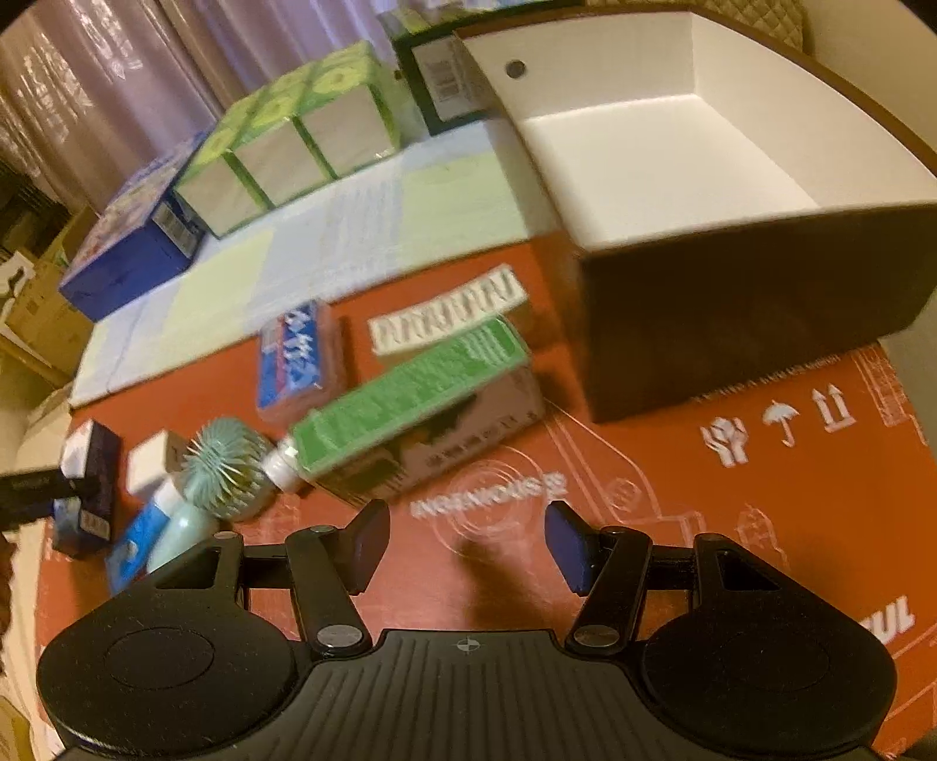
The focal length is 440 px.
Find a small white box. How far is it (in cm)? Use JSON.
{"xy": [151, 460], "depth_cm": 26.6}
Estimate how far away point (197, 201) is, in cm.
38.6
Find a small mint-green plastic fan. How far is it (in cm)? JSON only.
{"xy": [226, 482], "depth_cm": 23.0}
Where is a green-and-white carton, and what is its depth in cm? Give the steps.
Pixel: (447, 405)
Edges: (308, 477), (530, 361)
Span in pixels = sqrt((530 - 308)^2 + (477 - 361)^2) = 250 px
True span ≈ 11.0 cm
Depth = focal length * true span / span in pixels = 440 * 11.0 / 250 = 19.4 cm
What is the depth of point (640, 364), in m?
0.171
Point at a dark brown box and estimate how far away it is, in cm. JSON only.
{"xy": [694, 175], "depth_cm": 28.3}
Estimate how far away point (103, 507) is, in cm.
27.8
